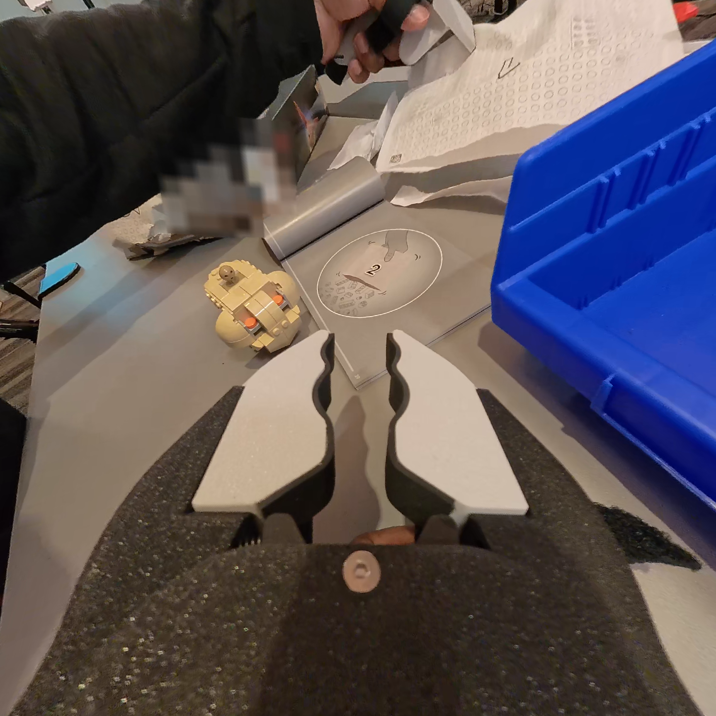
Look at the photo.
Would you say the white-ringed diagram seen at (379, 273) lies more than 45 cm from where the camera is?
no

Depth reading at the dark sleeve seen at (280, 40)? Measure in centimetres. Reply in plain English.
From where the picture was taken, the dark sleeve seen at (280, 40) is about 30 cm away.

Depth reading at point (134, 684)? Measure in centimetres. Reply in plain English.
Point (134, 684) has a depth from the camera of 4 cm.

